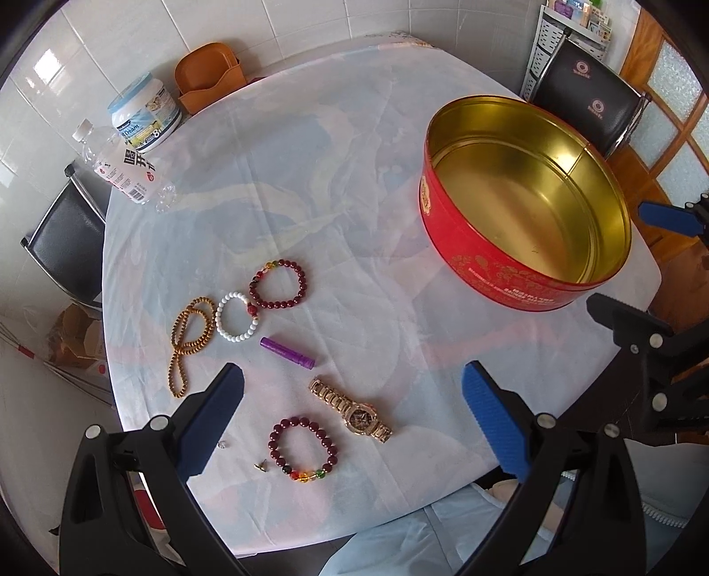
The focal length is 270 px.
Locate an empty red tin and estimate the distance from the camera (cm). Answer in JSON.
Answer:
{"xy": [523, 200], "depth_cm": 29.1}

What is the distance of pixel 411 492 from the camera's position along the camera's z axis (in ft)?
0.679

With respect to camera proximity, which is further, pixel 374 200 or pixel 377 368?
pixel 374 200

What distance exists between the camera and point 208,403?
0.258ft

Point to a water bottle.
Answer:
(120, 166)

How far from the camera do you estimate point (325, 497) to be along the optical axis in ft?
0.702

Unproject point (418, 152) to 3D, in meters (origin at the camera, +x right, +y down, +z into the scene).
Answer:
(0.092, -0.188, 0.329)

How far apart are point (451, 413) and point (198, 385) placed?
0.907 ft

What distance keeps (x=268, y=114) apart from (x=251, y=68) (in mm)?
269

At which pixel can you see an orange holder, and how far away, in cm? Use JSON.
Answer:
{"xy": [211, 75], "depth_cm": 41.4}

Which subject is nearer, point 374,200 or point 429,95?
point 374,200

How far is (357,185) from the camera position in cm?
32.2

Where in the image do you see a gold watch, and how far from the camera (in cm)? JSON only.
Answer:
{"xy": [351, 411], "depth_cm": 23.5}

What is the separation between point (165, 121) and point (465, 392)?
664 millimetres

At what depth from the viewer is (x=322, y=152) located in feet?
1.145

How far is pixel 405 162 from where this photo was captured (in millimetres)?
326

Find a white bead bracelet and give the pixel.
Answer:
(237, 316)

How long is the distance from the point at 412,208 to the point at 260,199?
0.650 feet

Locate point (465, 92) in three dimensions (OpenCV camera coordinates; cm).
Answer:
(21.0, -36.4, 36.9)

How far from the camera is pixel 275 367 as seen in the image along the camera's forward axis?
0.864ft

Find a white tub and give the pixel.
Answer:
[144, 113]

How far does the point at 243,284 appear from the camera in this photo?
29.8cm

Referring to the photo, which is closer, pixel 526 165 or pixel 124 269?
pixel 526 165
